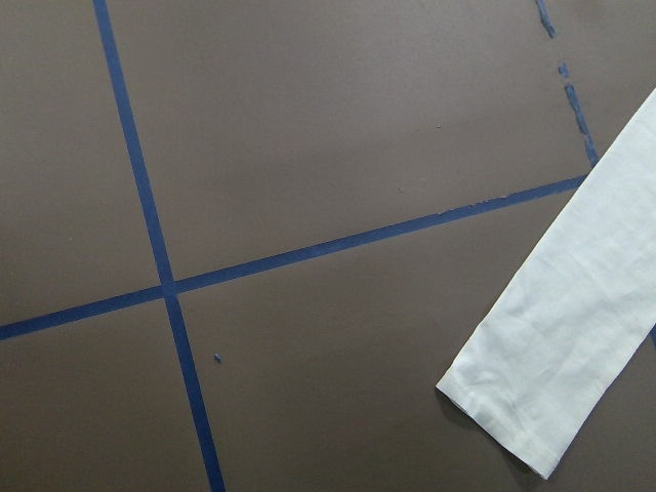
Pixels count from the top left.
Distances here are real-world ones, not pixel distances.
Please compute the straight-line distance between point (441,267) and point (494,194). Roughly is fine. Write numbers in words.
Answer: eighty-six millimetres
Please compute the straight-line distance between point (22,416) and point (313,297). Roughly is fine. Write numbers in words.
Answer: two hundred twenty-seven millimetres
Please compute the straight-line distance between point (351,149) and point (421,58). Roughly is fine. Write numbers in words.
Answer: one hundred thirteen millimetres
